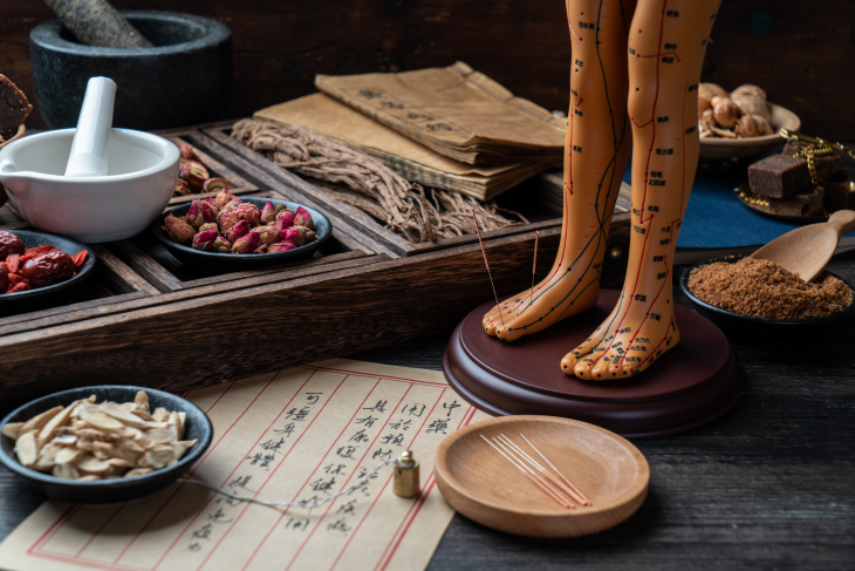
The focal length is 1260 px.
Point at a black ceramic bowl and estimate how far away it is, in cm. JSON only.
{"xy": [245, 259], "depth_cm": 70.1}
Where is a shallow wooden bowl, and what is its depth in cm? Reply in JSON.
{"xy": [528, 502], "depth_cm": 59.8}
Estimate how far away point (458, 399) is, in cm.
68.4
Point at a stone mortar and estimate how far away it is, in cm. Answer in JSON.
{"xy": [139, 72], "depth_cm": 87.5}
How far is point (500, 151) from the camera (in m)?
0.834
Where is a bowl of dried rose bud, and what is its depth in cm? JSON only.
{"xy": [243, 231], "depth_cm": 71.7}
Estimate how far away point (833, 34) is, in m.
1.083
